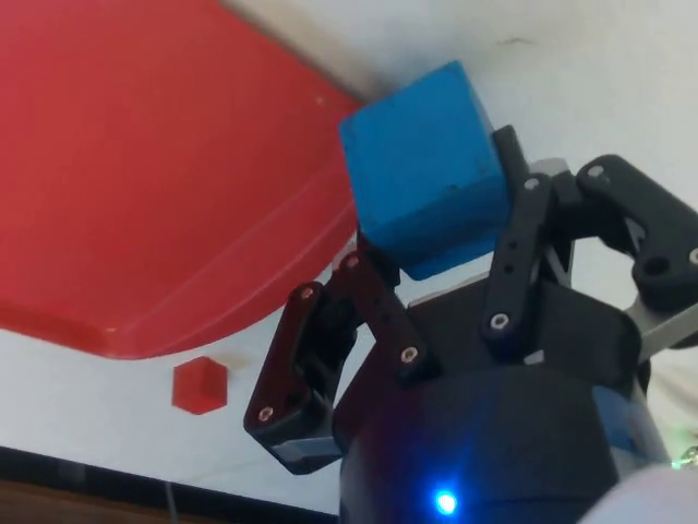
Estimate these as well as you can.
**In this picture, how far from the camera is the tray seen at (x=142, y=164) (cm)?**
31.9

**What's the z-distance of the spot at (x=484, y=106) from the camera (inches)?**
12.4

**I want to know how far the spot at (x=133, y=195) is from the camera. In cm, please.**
33.6

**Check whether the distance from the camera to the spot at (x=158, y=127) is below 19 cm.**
no

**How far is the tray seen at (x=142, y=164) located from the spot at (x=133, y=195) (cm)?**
2.3

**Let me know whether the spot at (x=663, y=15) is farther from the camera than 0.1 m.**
yes

